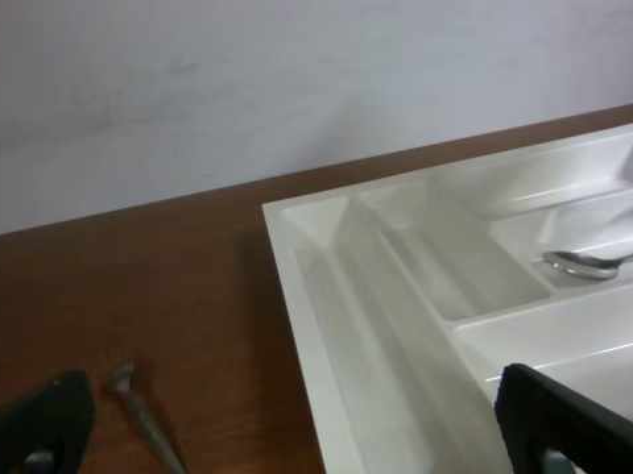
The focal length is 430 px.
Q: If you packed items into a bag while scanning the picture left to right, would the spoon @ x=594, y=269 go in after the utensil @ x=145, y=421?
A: Yes
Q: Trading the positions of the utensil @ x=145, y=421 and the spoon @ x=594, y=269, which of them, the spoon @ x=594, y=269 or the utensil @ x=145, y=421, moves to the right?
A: The utensil
